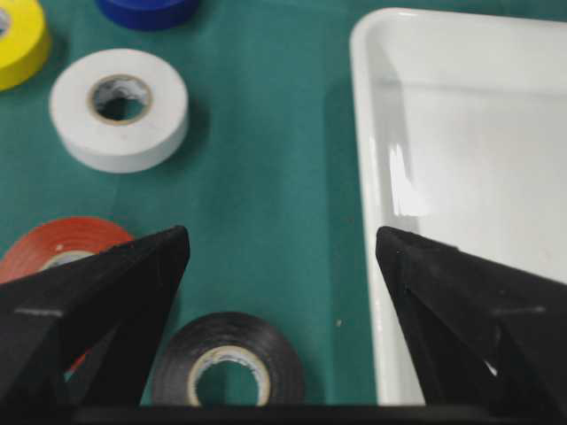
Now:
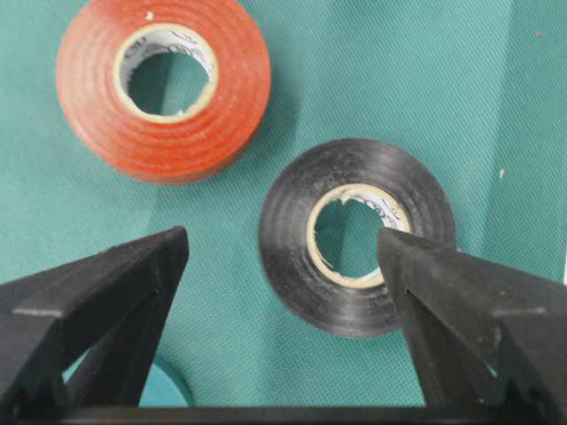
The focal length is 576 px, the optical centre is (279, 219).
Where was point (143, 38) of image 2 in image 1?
[55, 263]
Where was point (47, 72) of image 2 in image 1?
out of view
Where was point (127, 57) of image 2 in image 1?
hidden
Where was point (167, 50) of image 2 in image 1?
hidden
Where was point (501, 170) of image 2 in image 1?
[339, 321]
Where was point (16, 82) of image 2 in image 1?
out of view
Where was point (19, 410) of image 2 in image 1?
on the gripper
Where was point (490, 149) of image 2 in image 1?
[329, 307]
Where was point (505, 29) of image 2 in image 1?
[327, 220]
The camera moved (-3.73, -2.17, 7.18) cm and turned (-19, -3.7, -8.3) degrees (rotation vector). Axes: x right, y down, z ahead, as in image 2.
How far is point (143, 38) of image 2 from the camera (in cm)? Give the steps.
Match in image 1: (55, 263)
Lens distortion: small
Corrected for the turn = (55, 263) rotated by (19, 3.7, 8.3) degrees = (99, 39)
Shift in x = 99 - 143 = -44 px
Pixels from centre = 99 - 279 = -180 px
Depth = (focal length × move right - pixels from centre × move ahead) / shift = (576 × (-3.73) - (-180) × 7.18) / (-44) = (-2148.48 - (-1292.4)) / (-44) = -856.08 / (-44) = 19.5 cm
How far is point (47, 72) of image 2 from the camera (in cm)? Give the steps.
Match in image 1: out of view, so can't triangulate
Depth by eye ≈ 21.5 cm
